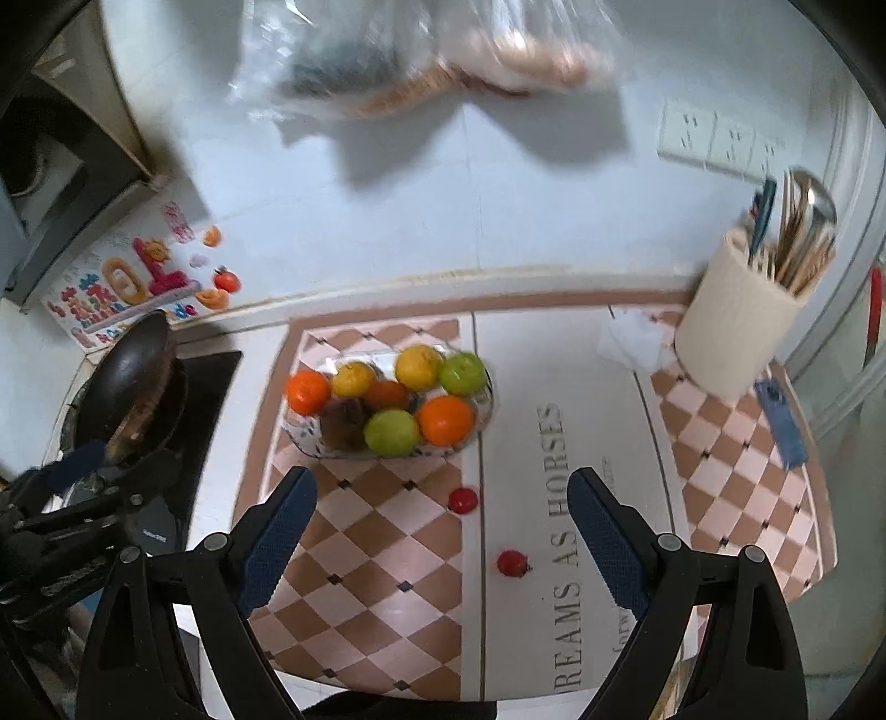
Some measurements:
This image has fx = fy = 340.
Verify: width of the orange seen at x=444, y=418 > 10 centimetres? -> no
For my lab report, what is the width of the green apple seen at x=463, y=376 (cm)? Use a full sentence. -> The real-world width of the green apple seen at x=463, y=376 is close to 5.3 centimetres.
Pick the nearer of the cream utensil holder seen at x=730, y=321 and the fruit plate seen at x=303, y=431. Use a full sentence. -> From the camera's viewpoint, the closer of the cream utensil holder seen at x=730, y=321 and the fruit plate seen at x=303, y=431 is the cream utensil holder.
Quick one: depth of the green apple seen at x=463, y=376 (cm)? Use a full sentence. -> The green apple seen at x=463, y=376 is at a depth of 39.0 centimetres.
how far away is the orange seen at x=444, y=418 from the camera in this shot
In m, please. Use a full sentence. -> The orange seen at x=444, y=418 lies at roughly 0.371 metres from the camera.
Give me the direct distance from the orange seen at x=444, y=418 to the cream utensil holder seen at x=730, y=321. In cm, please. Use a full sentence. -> The straight-line distance between the orange seen at x=444, y=418 and the cream utensil holder seen at x=730, y=321 is 37.6 centimetres.
